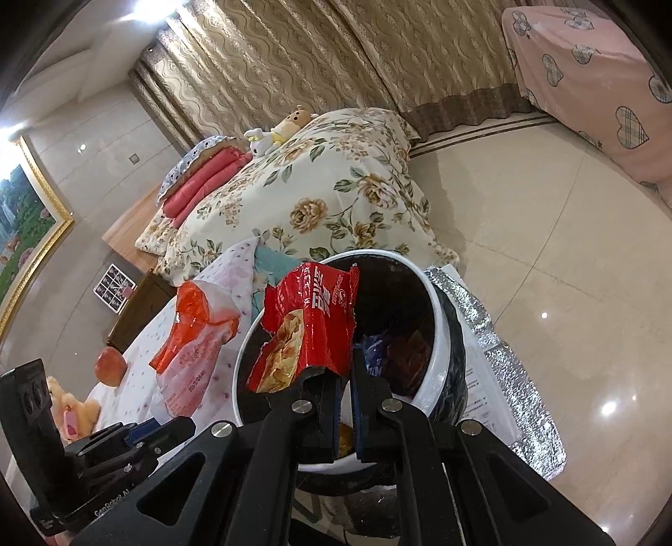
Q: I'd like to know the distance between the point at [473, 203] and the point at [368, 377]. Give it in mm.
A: about 1029 millimetres
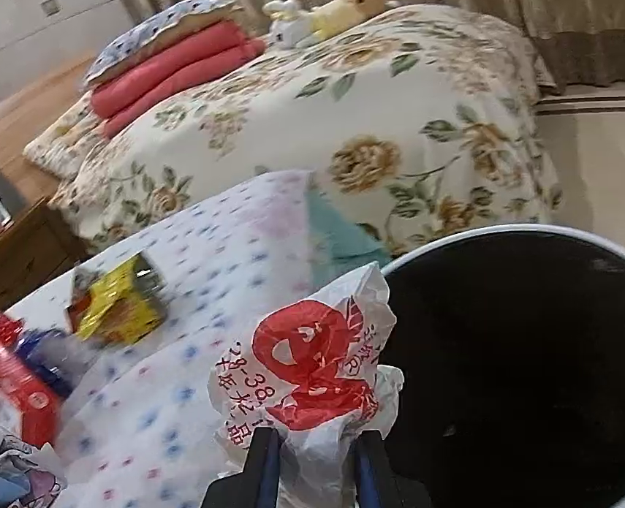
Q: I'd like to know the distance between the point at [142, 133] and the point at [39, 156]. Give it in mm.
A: about 615 millimetres
